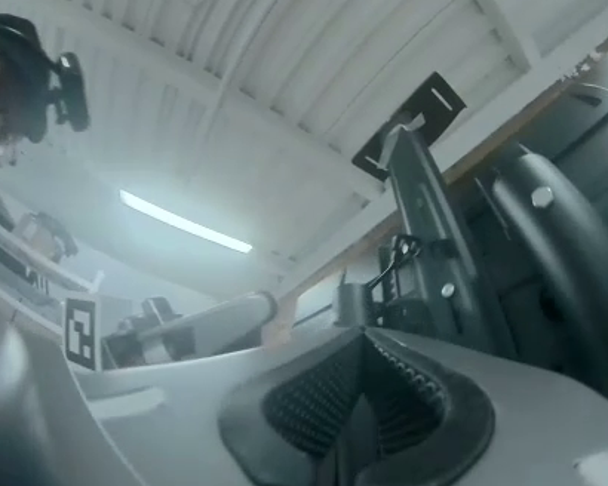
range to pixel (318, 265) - 2.08 m
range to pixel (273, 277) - 2.95 m
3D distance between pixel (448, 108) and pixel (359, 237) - 1.38 m
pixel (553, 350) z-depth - 0.09 m
